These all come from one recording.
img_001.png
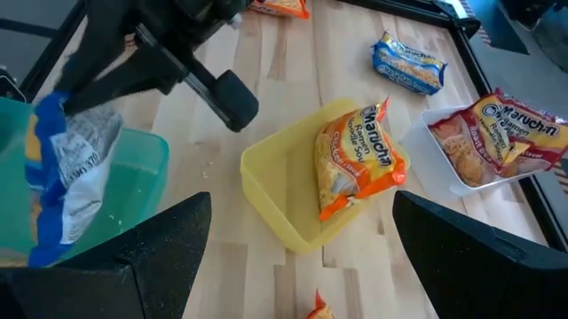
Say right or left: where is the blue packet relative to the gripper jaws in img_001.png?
Left
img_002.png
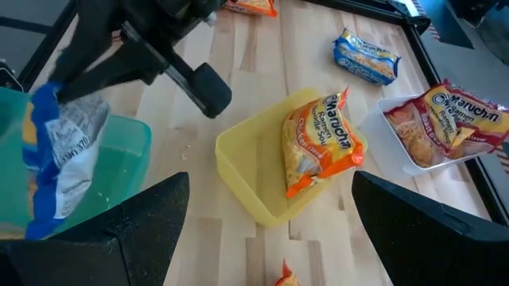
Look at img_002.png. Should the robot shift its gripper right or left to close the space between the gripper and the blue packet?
Left
